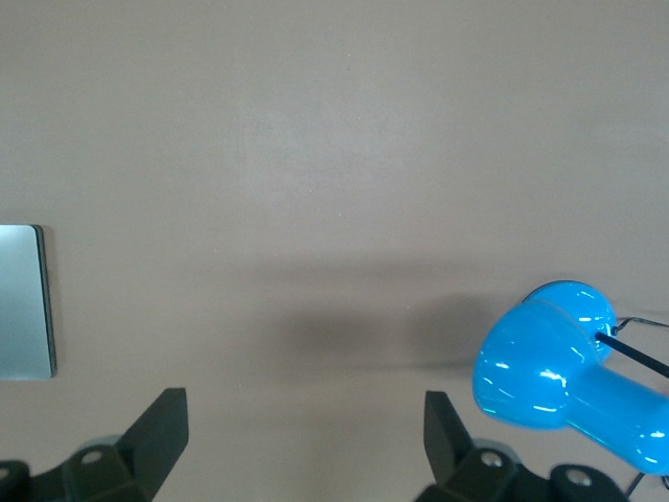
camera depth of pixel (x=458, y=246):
21.0 in
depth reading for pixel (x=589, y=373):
11.7 in
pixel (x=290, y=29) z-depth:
19.5 in
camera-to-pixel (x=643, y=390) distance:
10.7 in
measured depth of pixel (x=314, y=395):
22.0 in
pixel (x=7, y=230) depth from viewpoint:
20.3 in
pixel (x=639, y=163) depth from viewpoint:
20.4 in
